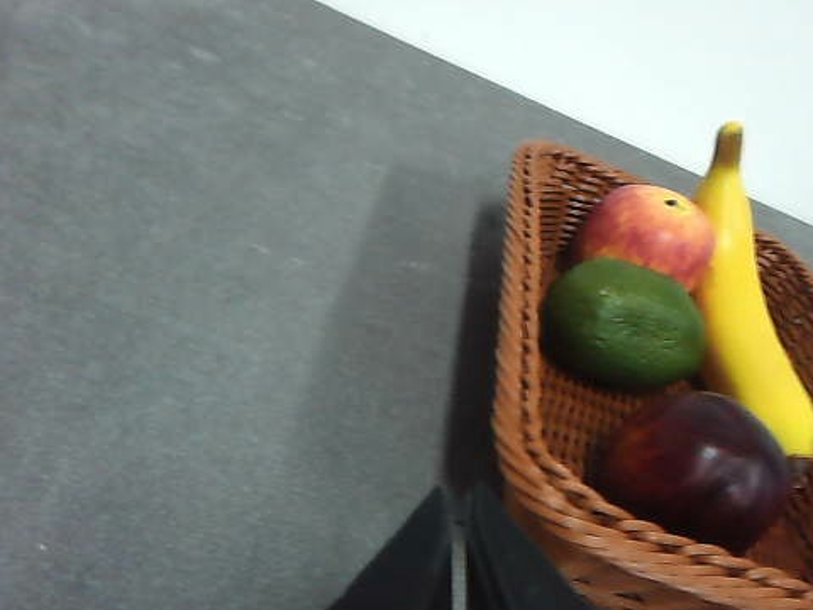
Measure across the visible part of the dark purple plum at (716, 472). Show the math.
Actual size ≈ 6.0 cm
Edges: (624, 429), (783, 504)
Apparent size = √((783 − 624)² + (504 − 429)²) = 176 px
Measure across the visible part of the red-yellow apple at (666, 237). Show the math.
Actual size ≈ 6.4 cm
Edges: (588, 216), (711, 249)
Apparent size = √((711 − 588)² + (249 − 216)²) = 127 px
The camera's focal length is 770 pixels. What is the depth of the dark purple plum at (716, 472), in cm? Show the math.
Distance from the camera = focal length × actual size ÷ apparent size = 770 × 6.0 ÷ 176 = 26.2 cm
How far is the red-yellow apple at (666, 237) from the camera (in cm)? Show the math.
Distance from the camera = focal length × actual size ÷ apparent size = 770 × 6.4 ÷ 127 = 38.8 cm
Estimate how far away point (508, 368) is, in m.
0.26
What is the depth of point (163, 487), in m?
0.24
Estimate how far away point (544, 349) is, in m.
0.36
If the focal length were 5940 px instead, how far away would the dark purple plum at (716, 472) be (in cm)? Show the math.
Distance from the camera = focal length × actual size ÷ apparent size = 5940 × 6.0 ÷ 176 = 202.5 cm
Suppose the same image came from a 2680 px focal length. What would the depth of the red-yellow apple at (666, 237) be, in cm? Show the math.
Distance from the camera = focal length × actual size ÷ apparent size = 2680 × 6.4 ÷ 127 = 135.1 cm
